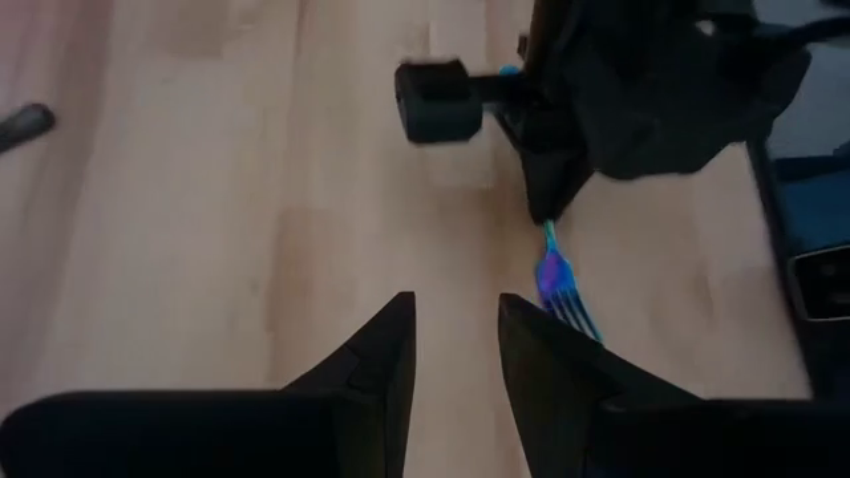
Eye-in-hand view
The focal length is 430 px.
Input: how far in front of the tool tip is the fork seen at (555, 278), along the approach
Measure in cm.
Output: Around 14.7 centimetres.
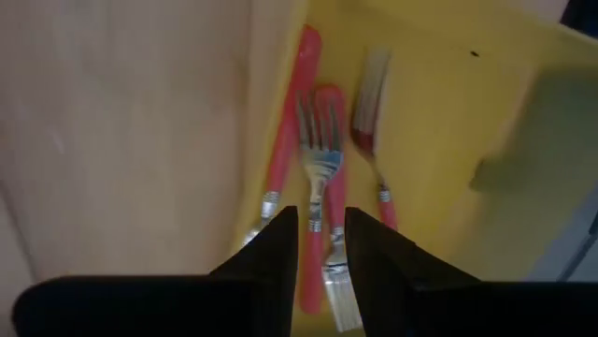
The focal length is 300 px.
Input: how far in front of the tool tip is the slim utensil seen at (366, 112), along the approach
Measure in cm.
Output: Around 9.9 centimetres.
